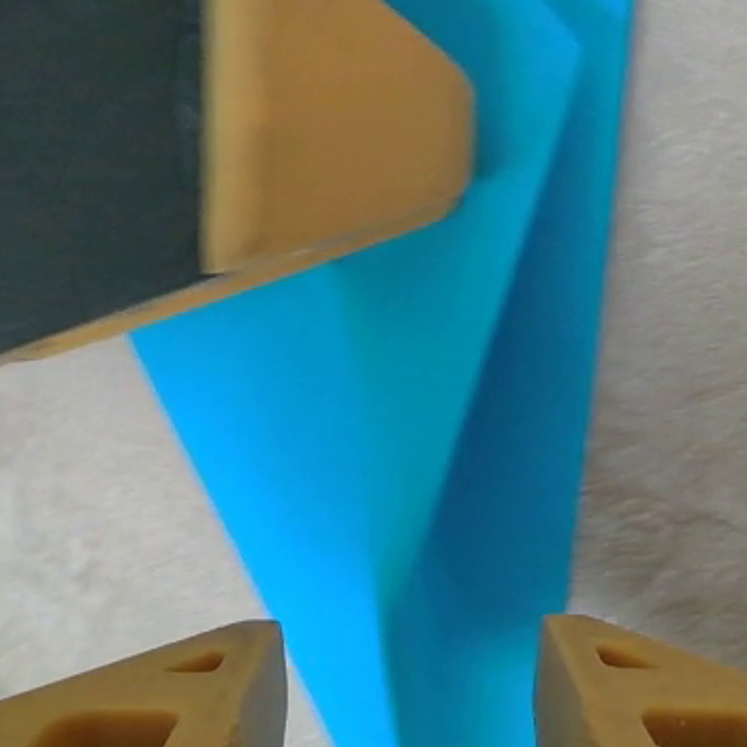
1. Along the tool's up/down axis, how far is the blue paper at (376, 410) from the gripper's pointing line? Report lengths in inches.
Up by 0.2 inches
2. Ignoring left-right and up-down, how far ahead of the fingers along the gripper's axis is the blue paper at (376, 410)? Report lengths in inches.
1.8 inches
